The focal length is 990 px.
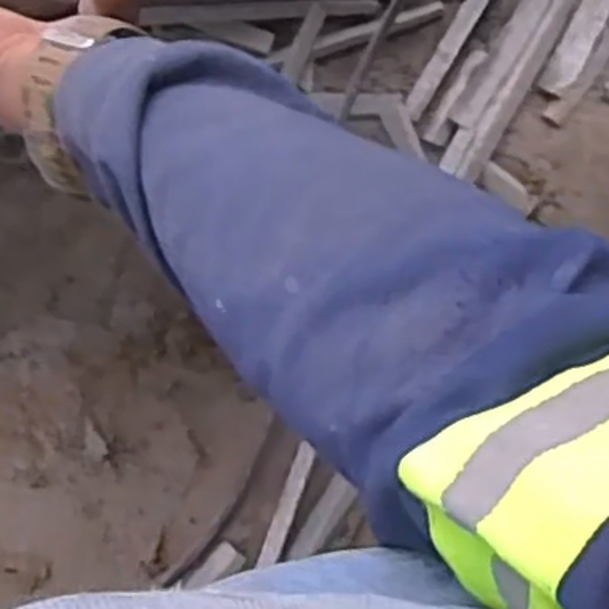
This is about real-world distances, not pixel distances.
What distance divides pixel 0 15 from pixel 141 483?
0.30m

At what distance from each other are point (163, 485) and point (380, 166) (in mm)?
351

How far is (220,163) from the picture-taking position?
0.31 m

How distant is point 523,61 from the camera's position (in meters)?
0.65

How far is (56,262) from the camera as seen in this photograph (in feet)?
2.05

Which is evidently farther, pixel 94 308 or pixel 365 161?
pixel 94 308

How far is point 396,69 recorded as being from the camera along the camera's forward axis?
0.65 m

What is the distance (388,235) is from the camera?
272 millimetres

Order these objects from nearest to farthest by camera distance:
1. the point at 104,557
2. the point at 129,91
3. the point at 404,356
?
the point at 404,356, the point at 129,91, the point at 104,557

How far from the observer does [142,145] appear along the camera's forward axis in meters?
0.33

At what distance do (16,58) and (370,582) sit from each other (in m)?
0.25

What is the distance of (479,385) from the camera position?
0.738 feet

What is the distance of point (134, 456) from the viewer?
1.964 feet

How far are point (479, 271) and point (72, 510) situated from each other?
40.0 centimetres

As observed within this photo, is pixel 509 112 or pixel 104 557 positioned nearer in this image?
pixel 104 557

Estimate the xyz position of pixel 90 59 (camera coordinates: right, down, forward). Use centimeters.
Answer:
(-7.9, -9.0, 35.8)

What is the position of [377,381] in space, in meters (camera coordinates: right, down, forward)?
(0.018, 0.019, 0.251)

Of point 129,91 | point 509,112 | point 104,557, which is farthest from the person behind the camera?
point 509,112

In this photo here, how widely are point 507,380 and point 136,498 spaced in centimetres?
41.1

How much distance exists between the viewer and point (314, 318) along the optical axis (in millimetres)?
268

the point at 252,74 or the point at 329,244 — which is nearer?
the point at 329,244

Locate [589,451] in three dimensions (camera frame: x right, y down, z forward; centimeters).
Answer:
(5.2, 2.7, 18.5)

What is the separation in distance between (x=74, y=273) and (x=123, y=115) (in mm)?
313
